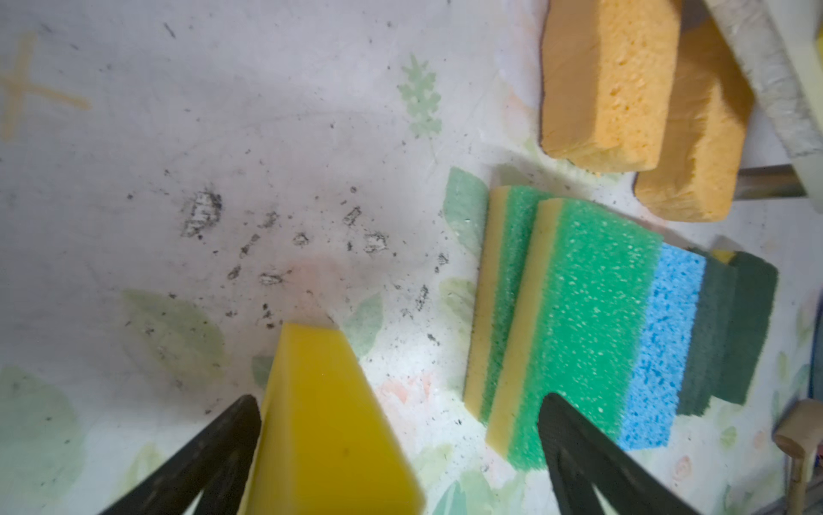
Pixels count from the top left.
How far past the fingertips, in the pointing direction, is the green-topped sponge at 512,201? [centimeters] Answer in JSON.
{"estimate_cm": 7.6}

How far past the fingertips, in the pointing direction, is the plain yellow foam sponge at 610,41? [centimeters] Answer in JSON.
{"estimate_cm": 10.1}

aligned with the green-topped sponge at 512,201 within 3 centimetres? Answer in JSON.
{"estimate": false}

